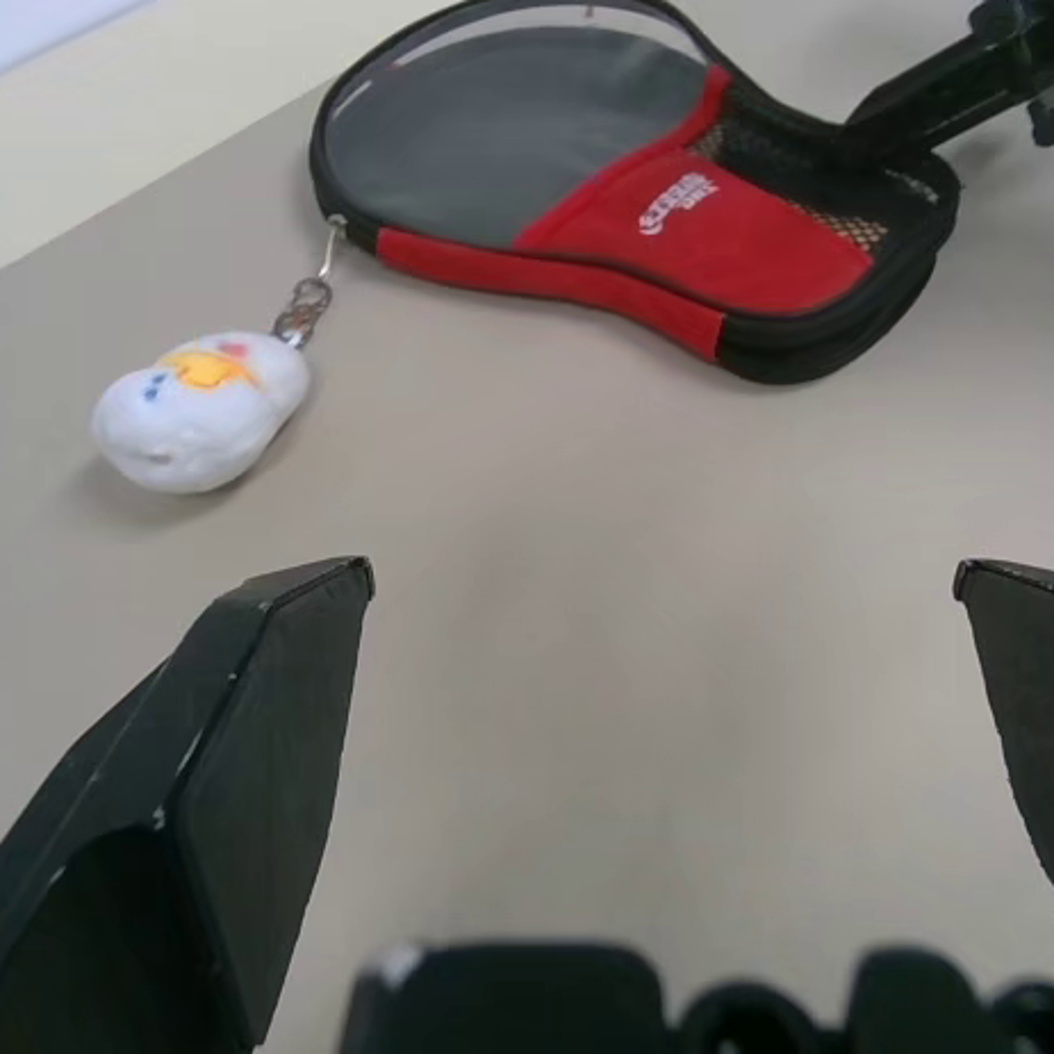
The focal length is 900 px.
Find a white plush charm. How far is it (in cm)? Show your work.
Position in the image: (180, 426)
Opposite edges: (109, 461), (305, 364)
Size in the image = sqrt((305 - 109)**2 + (461 - 364)**2) = 219 px
Real size ~ 6.8 cm
Distance from the camera = focal length * real size / size in the image = 900 * 6.8 / 219 = 27.9 cm
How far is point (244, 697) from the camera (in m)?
0.068
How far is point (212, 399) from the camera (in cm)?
27.6
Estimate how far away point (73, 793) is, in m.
0.061
